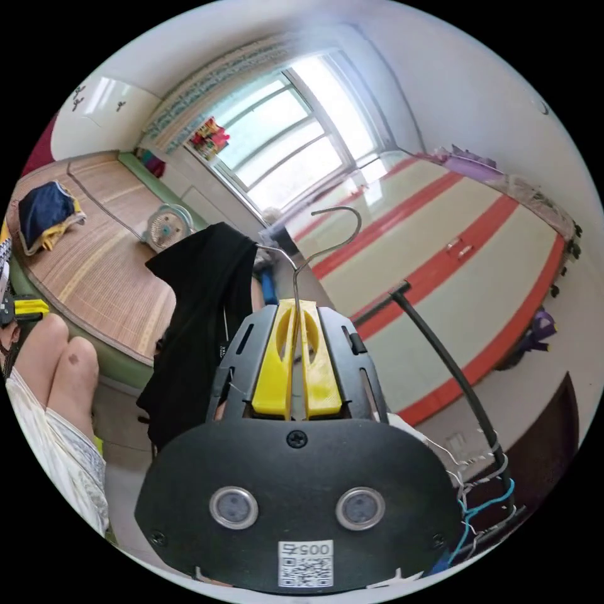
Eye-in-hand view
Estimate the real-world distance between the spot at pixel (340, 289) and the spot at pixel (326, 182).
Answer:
~225.8 centimetres
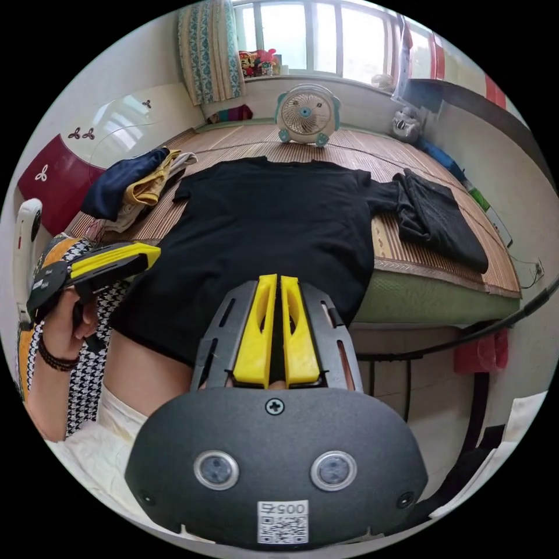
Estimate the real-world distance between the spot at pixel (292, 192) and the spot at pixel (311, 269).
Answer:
~28.9 centimetres
